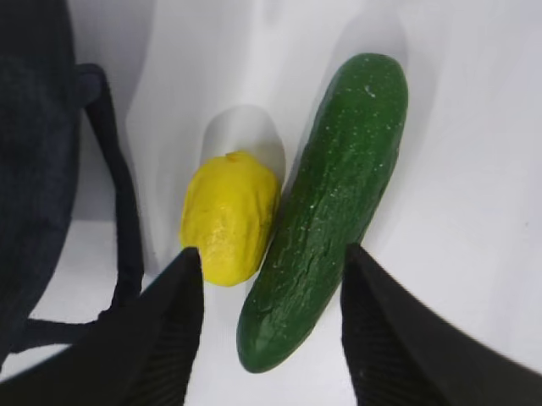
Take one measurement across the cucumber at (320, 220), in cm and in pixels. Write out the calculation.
Actual span: about 17.1 cm
Endpoints: (256, 372), (390, 57)
Span in pixels = sqrt((390 - 256)^2 + (372 - 57)^2) = 342 px
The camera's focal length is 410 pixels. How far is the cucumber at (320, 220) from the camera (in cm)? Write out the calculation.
Distance from the camera = focal length * actual span / span in pixels = 410 * 17.1 / 342 = 20.5 cm
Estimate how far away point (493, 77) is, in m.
0.204
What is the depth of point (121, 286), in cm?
28.4
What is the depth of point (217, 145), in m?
0.250
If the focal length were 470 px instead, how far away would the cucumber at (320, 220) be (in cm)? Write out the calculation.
Distance from the camera = focal length * actual span / span in pixels = 470 * 17.1 / 342 = 23.5 cm
